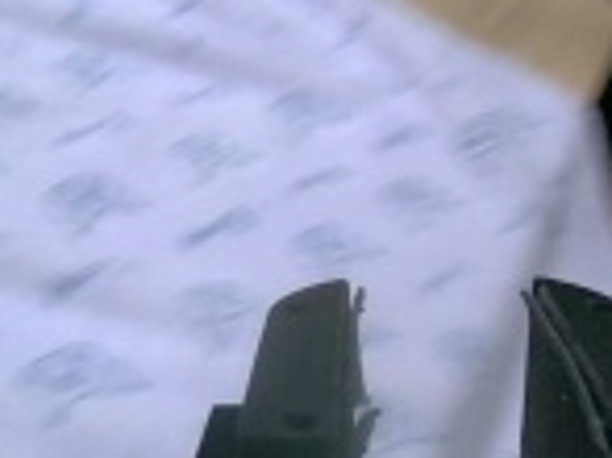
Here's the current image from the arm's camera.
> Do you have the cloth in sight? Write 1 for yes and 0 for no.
1
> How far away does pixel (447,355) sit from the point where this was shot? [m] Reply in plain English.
From the lens, pixel (447,355) is about 0.29 m away.
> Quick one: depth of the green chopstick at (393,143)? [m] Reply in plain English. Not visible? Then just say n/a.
n/a
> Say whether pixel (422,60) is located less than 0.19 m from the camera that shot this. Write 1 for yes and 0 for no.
0
